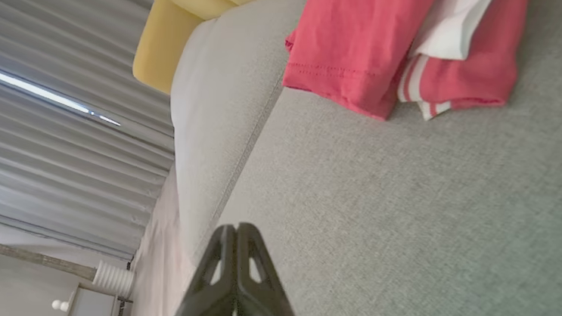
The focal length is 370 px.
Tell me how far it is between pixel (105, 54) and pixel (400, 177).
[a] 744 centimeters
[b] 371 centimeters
b
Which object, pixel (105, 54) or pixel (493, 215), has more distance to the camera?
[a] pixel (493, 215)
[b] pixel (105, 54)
b
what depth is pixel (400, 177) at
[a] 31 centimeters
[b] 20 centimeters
b
